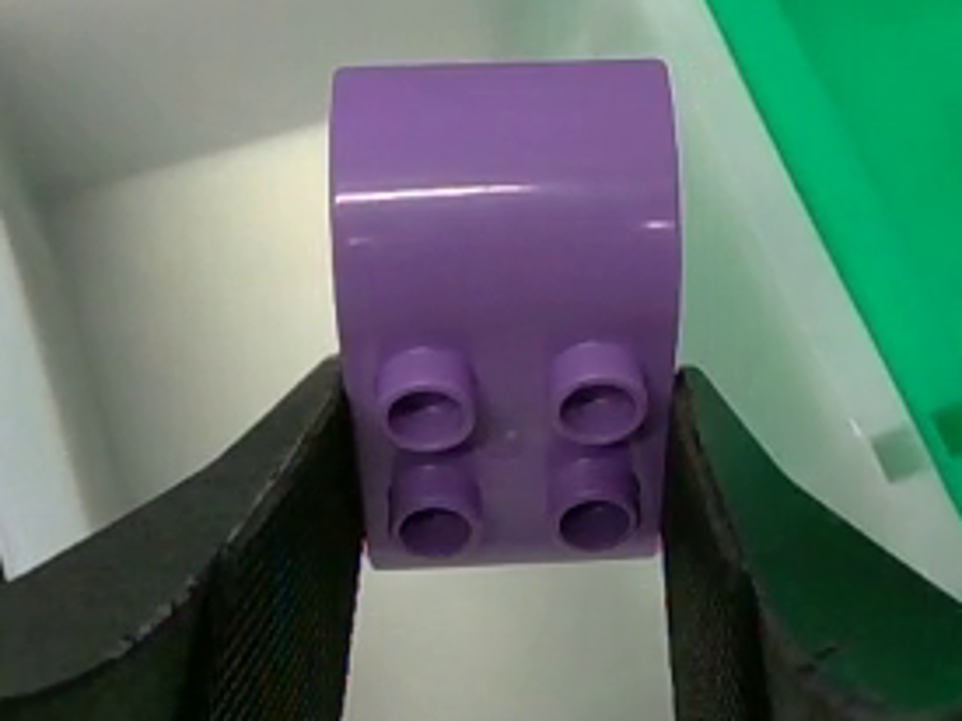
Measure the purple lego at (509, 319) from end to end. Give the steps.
True size ≈ 5.1 cm
Edge pixels: (501, 63), (517, 560)
Apparent size = sqrt((517 - 501)^2 + (560 - 63)^2) = 497 px
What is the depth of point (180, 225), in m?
0.27
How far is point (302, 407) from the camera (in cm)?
12.9
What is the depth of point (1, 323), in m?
0.18
